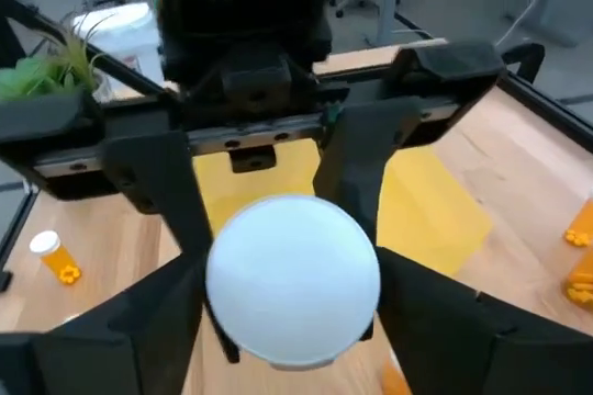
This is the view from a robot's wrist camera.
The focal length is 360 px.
For a person standing opposite the camera and facing it, which side of the white cap @ (292, 269) is the small amber medicine bottle @ (585, 225) on from their point of view, right or left?
Left.
If the camera were centred on the white cap @ (292, 269) and should pan to centre the small amber medicine bottle @ (585, 225), which pan direction would be an error, left or right?
Left.
